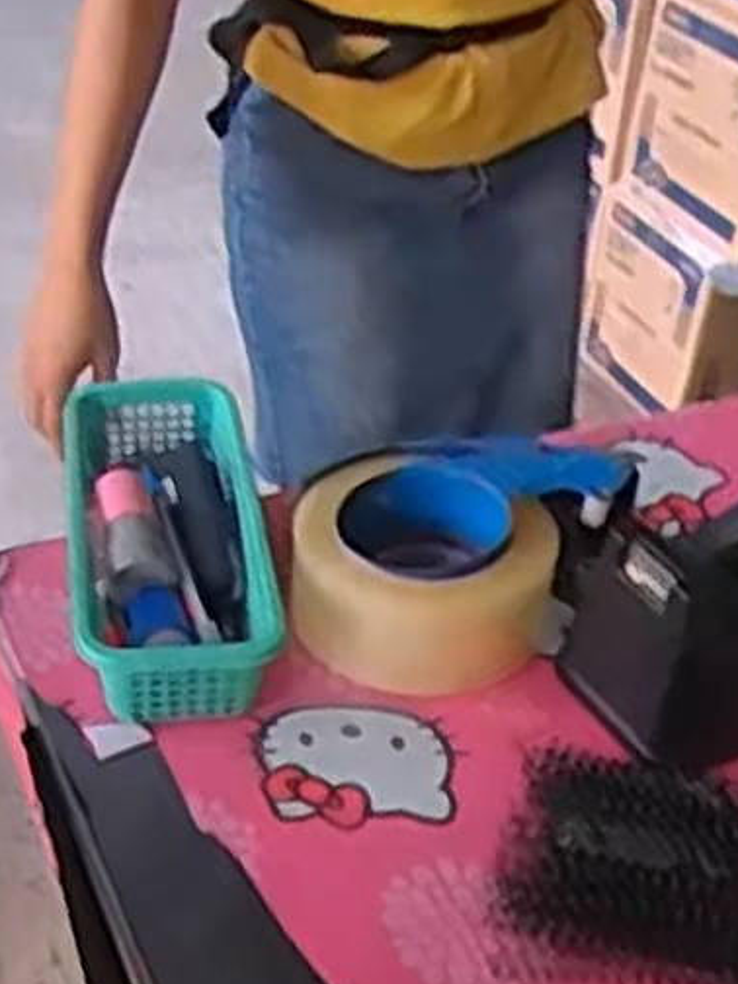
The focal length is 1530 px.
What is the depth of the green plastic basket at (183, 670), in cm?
71.0
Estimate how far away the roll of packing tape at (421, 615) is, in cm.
68.5
